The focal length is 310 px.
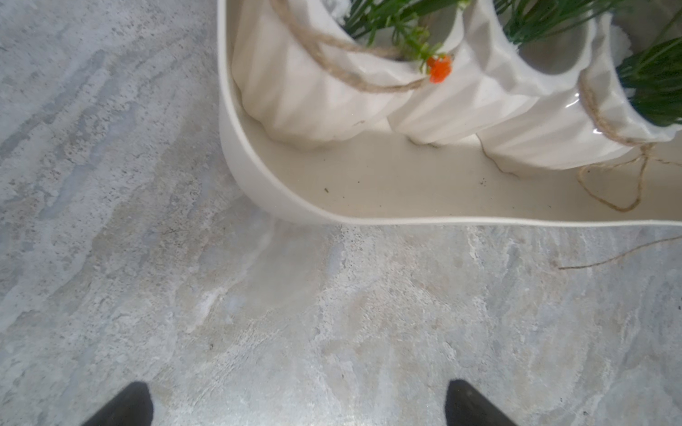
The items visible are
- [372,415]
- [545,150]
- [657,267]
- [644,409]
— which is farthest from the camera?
[657,267]

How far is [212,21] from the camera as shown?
0.540 ft

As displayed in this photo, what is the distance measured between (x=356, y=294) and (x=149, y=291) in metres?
0.118

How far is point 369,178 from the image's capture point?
0.664 ft

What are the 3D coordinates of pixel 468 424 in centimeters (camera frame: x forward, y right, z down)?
(8.7, 3.4, 5.4)

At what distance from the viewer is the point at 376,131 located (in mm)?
207

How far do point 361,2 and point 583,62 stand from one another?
0.118 meters

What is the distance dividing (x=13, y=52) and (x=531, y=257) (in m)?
0.352

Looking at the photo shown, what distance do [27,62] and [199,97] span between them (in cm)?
7.6

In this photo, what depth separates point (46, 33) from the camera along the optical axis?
127mm

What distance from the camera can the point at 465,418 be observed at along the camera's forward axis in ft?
0.292

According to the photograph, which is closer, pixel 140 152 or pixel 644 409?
pixel 140 152

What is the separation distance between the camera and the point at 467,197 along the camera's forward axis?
0.785 ft

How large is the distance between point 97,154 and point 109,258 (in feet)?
0.156

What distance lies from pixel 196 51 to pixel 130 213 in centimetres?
8.9

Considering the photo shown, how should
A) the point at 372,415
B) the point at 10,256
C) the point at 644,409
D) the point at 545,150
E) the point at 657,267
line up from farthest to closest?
the point at 657,267 → the point at 644,409 → the point at 545,150 → the point at 372,415 → the point at 10,256

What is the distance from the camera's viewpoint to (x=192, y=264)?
150 millimetres

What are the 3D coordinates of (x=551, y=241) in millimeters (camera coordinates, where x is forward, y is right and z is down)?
(285, 174, 23)

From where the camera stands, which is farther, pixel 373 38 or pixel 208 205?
pixel 208 205

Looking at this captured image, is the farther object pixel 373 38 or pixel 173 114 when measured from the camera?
pixel 173 114

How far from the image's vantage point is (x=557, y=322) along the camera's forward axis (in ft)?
0.921

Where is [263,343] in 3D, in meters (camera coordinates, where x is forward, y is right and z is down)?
(0.164, -0.044, 0.068)

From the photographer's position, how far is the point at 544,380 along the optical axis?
0.267 metres
